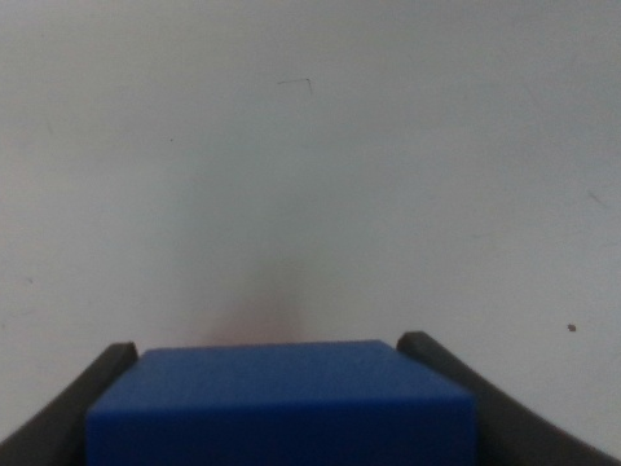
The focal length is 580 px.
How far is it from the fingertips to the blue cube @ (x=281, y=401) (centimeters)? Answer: 2.7
